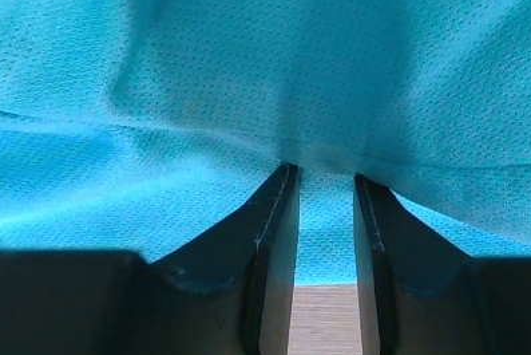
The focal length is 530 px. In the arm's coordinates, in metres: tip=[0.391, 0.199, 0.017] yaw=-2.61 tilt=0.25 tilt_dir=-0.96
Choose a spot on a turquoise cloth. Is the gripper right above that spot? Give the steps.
Turquoise cloth: at (482, 2)
Where the gripper would land: (323, 177)
Gap right in the picture ≈ 0.031 m
Gap up in the picture ≈ 0.061 m
Picture right, in the arm's axes = (cos(yaw), sin(yaw)) = (cos(-2.61), sin(-2.61)) = (-0.862, -0.507)
Picture up, in the arm's axes = (-sin(yaw), cos(yaw)) = (0.507, -0.862)
Move = gap right · picture right + gap up · picture up = 0.031 · (-0.862, -0.507) + 0.061 · (0.507, -0.862) = (0.004, -0.068) m
New position = tip + move = (0.391, 0.199) + (0.004, -0.068) = (0.395, 0.131) m
Length of the move = √(0.004² + (-0.068)²) = 0.068 m
Lined up (within 0.02 m)? 0.068 ≥ 0.02, so no
